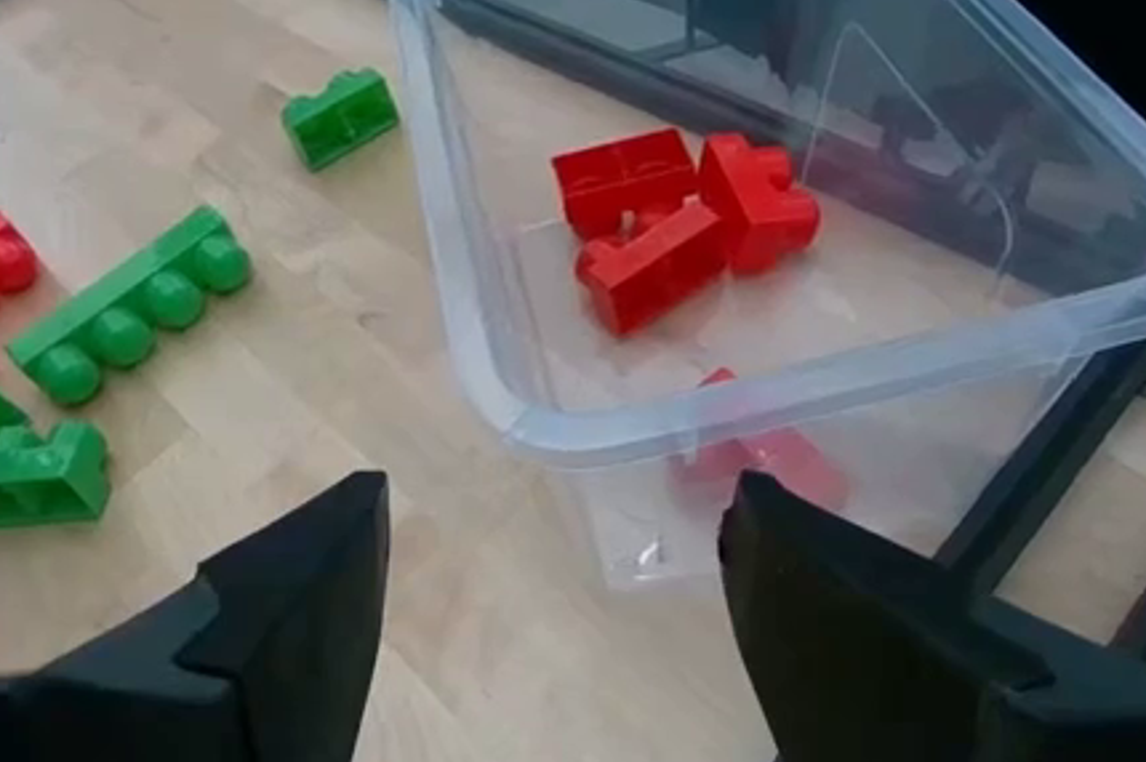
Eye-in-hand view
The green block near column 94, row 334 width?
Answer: 1.6 inches
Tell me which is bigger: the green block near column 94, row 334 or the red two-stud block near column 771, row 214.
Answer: the green block
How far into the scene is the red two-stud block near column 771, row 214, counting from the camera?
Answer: 14.8 inches
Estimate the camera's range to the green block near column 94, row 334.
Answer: 16.9 inches
